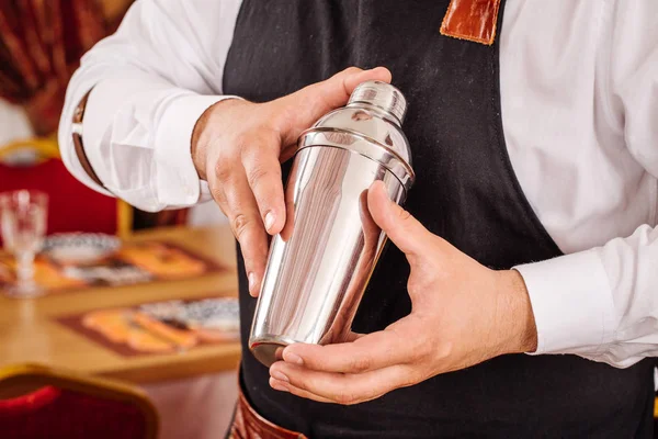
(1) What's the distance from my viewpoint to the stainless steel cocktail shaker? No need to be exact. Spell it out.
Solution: One hundred four centimetres.
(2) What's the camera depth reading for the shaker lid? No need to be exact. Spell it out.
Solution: One hundred eight centimetres.
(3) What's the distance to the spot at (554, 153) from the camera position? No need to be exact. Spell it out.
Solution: One hundred nineteen centimetres.
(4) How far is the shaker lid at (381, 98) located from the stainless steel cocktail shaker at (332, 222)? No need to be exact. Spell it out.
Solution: Eleven centimetres.
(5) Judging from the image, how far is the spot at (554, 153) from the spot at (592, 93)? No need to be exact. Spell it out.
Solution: Six centimetres.
